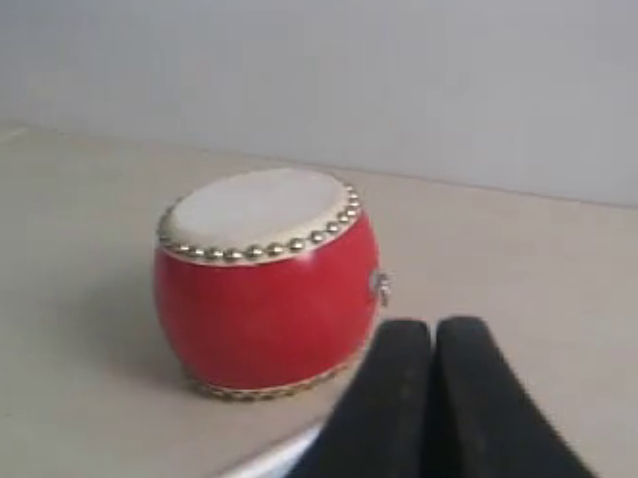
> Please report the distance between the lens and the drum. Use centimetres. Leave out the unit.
53.3
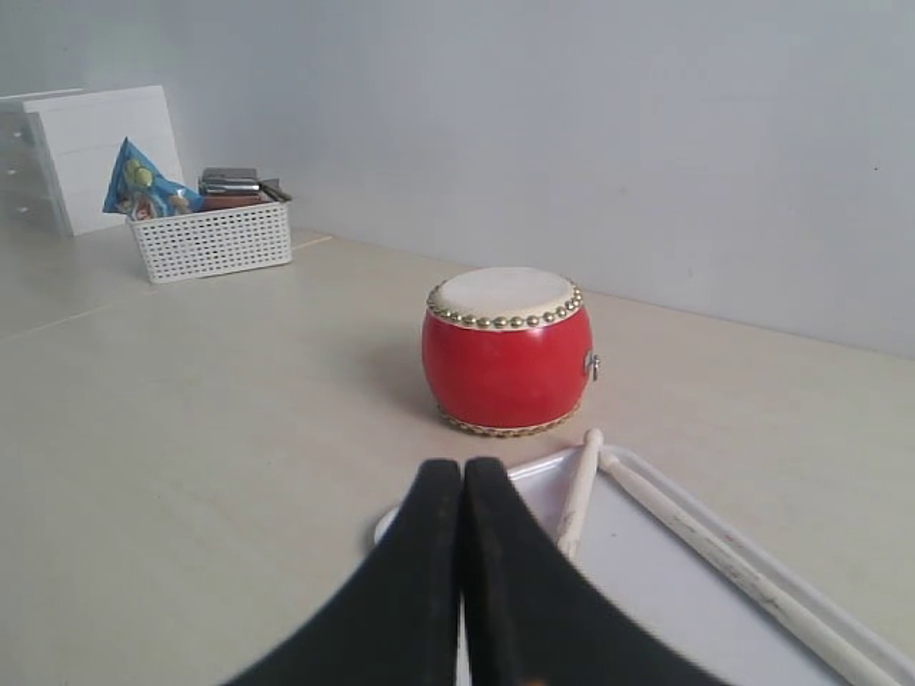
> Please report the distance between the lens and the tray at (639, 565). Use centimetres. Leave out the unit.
41.2
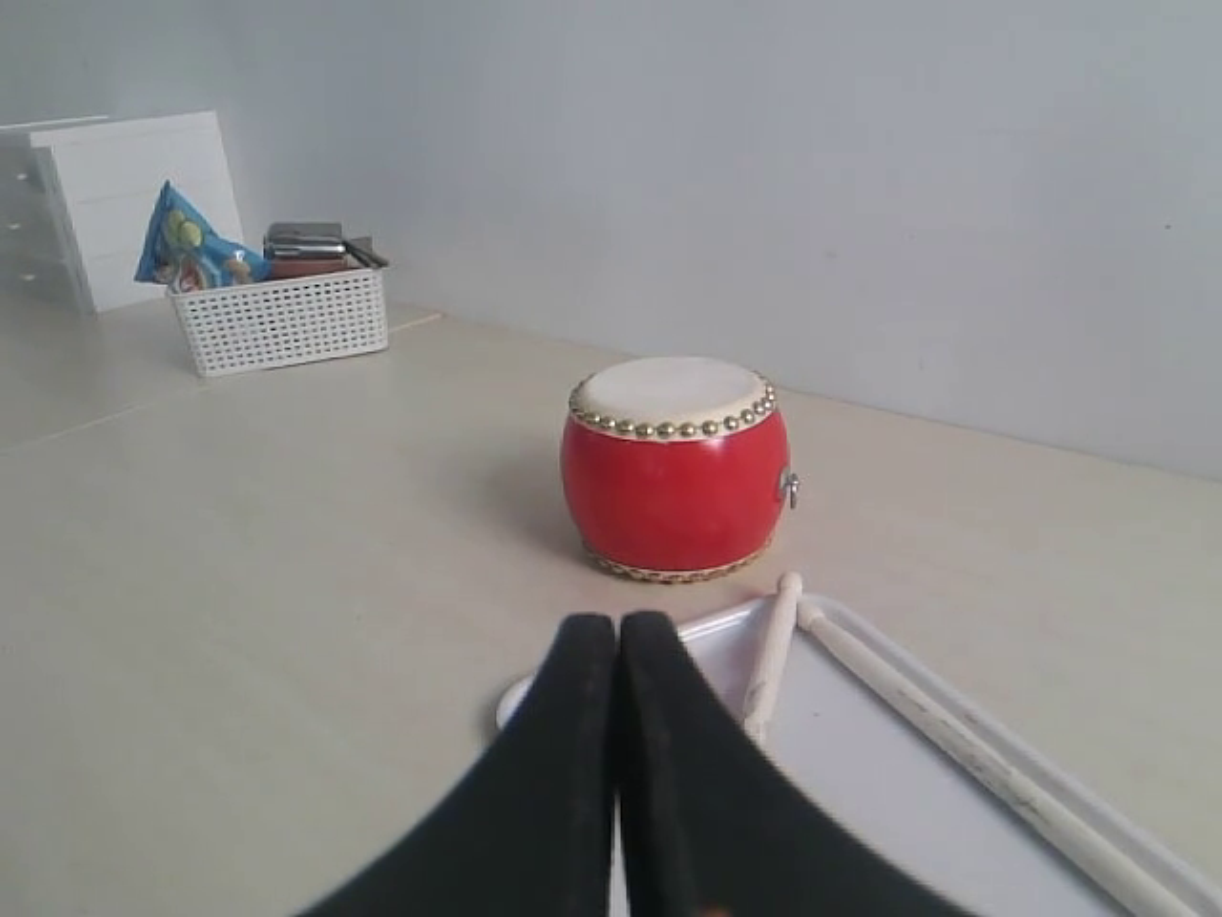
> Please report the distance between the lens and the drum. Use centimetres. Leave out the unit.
51.7
